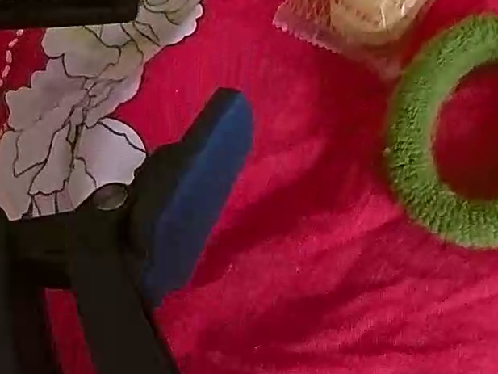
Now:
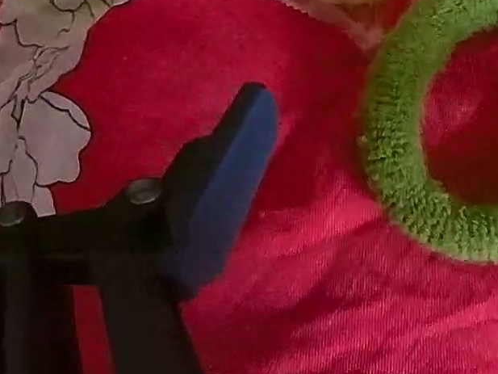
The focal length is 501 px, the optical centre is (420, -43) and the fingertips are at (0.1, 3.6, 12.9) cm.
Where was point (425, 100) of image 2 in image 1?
[435, 121]
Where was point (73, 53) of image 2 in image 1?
[129, 85]
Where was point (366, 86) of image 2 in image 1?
[388, 111]
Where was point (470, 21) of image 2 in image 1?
[469, 58]
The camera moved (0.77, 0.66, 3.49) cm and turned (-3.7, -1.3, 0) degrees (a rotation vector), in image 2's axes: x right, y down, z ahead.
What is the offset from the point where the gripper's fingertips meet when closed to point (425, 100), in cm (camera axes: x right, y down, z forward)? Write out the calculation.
In image 1: (435, 121)
Lens distortion: small
Corrected for the turn = (435, 121) rotated by (3.7, 1.3, 0) degrees = (446, 86)
Disparity in x = 446 - 425 = 21 px
Pixels from centre = 446 - 420 = 26 px
Depth = (focal length * move right - pixels from centre * move ahead) / disparity = (501 * 0.77 - 26 * 3.49) / 21 = (385.77 - 90.74) / 21 = 295.03 / 21 = 14.0 cm
Right of the camera = (x - centre x) * depth / focal length = (425 - 420) * 14.0 / 501 = 0.1 cm
Down from the camera = (y - centre y) * depth / focal length = (100 - (-43)) * 14.0 / 501 = 4.0 cm
Offset = (right, down, depth) - fingertips = (0.1, 4.0, 14.0) - (0.1, 3.6, 12.9) = (0.0, 0.4, 1.1) cm
If I closed now, would that point be between the fingertips? maybe
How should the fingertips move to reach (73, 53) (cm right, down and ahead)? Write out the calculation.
In image 1: (129, 85)
Lens distortion: too large to triangulate
Depth by eye ≈ 15.2 cm
Right of the camera ≈ -13.0 cm
Down from the camera ≈ 3.6 cm
Offset = (right, down, depth) - fingertips = (-13.0, 3.6, 15.2) - (0.1, 3.6, 12.9) = (-13.1, 0.0, 2.3) cm
If I closed now, would that point be between the fingertips? no
